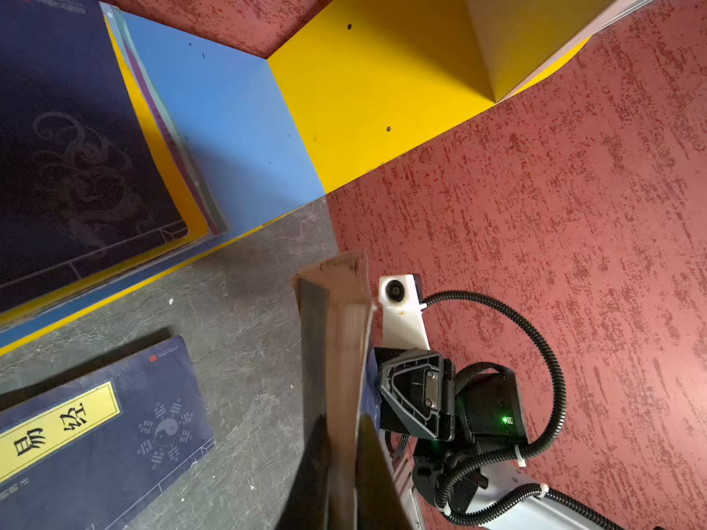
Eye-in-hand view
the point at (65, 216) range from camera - 137 mm
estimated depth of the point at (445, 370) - 274 mm
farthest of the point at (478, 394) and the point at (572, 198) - the point at (572, 198)
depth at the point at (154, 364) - 311 mm
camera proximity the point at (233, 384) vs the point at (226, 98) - the point at (226, 98)
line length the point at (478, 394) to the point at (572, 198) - 495 mm
